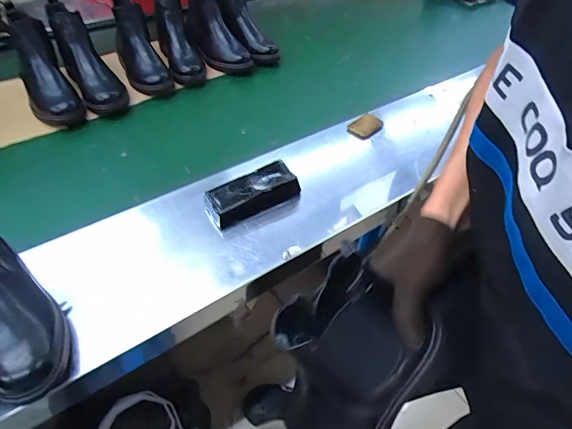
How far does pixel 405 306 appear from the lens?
0.346m

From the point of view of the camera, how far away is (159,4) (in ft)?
3.006

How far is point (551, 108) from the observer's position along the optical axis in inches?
9.00

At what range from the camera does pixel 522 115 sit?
265 mm

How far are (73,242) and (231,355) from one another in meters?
0.693

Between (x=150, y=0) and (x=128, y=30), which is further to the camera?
(x=150, y=0)

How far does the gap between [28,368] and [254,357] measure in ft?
2.557

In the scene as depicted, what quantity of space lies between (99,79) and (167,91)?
0.474 feet

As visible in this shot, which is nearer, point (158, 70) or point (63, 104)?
point (63, 104)

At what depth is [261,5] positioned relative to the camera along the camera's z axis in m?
1.268

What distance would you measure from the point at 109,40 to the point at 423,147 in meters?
0.940

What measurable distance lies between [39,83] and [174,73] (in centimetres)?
27.4

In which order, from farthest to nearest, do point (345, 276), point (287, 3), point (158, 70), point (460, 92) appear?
point (287, 3)
point (460, 92)
point (158, 70)
point (345, 276)

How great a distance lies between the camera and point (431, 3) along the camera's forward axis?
143.7 cm

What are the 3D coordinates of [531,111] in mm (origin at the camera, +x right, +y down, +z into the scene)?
(161, -67, 255)

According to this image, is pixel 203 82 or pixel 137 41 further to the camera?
pixel 203 82

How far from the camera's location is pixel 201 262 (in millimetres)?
608

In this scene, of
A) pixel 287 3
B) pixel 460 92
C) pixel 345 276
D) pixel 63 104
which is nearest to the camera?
pixel 345 276

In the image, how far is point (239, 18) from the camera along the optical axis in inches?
39.05

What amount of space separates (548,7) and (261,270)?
0.470 metres

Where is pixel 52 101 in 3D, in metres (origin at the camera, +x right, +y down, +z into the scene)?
(-0.464, -0.225, 0.794)

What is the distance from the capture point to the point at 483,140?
32.2 centimetres

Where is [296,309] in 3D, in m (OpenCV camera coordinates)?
(0.010, 0.087, 0.367)
